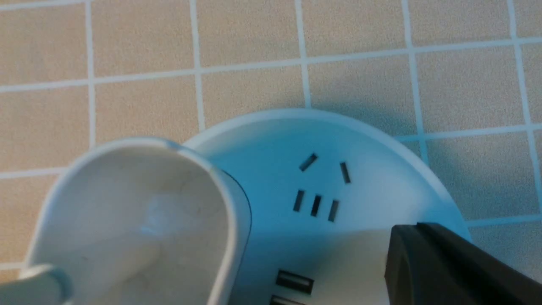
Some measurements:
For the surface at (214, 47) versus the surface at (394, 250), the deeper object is the surface at (214, 47).
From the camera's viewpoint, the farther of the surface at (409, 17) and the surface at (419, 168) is the surface at (409, 17).
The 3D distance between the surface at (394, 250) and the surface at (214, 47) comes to 106 mm.
